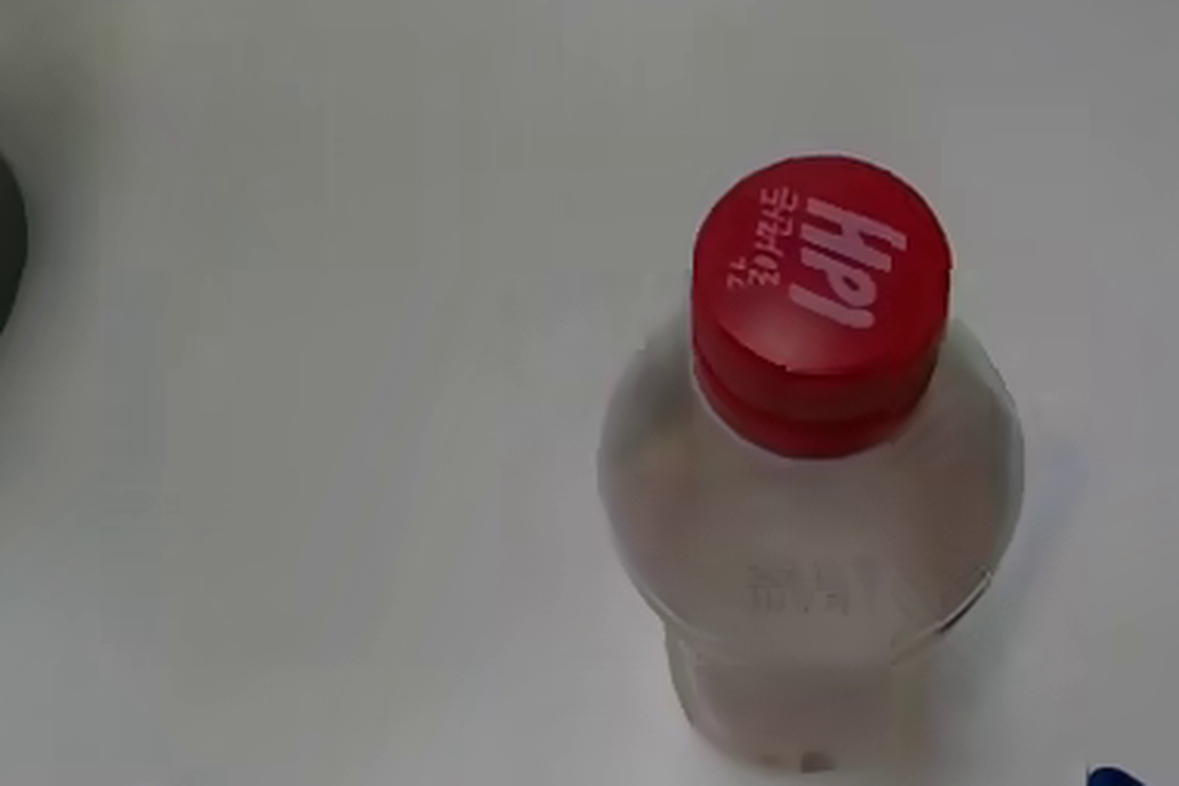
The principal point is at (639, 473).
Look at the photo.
> Along the camera axes (x forward, y left, z up), how far is the bottle from the camera in each direction? Give signed values in centimetres.
15.8, -2.3, 0.1
